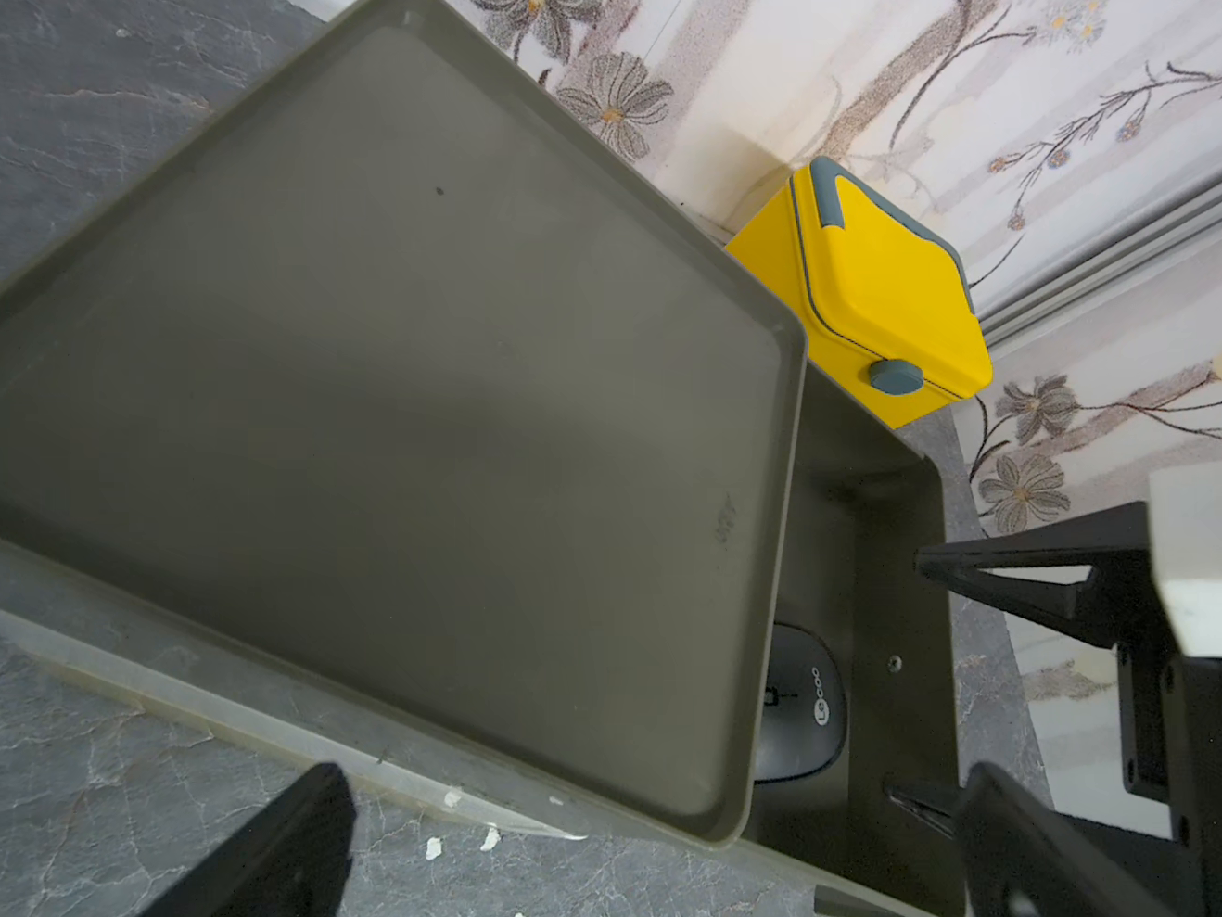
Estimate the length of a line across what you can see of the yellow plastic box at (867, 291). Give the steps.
Actual size ~ 24.1 cm
Endpoints: (770, 200), (976, 392)
Size in pixels = sqrt((976 - 770)**2 + (392 - 200)**2) = 282 px
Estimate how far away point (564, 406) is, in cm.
19.2
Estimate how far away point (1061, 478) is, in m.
0.80
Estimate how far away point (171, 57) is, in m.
0.38
